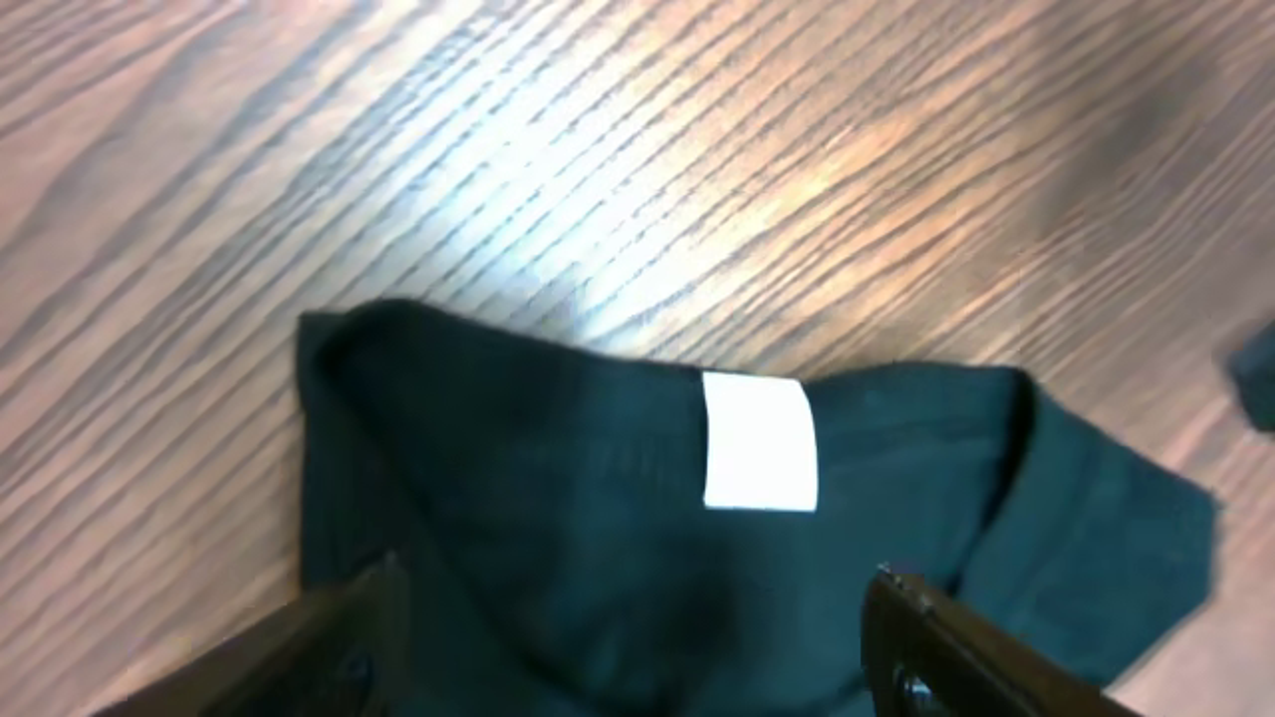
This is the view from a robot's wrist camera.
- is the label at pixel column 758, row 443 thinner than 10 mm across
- No.
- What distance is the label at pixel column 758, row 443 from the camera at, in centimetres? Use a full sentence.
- The depth of the label at pixel column 758, row 443 is 18.4 cm.
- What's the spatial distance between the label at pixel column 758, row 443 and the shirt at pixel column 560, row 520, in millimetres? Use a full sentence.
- The straight-line distance between the label at pixel column 758, row 443 and the shirt at pixel column 560, row 520 is 59 mm.
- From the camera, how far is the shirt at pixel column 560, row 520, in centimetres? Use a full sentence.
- The camera is separated from the shirt at pixel column 560, row 520 by 17.7 cm.
